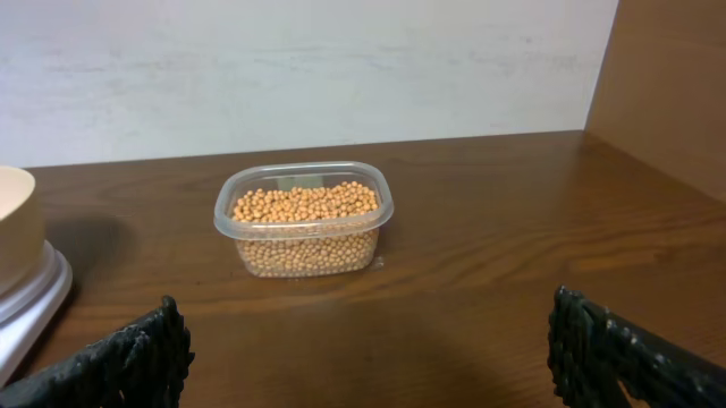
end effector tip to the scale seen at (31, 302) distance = 13 in
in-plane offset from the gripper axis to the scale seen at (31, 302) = 10 in to the left, then 5 in down
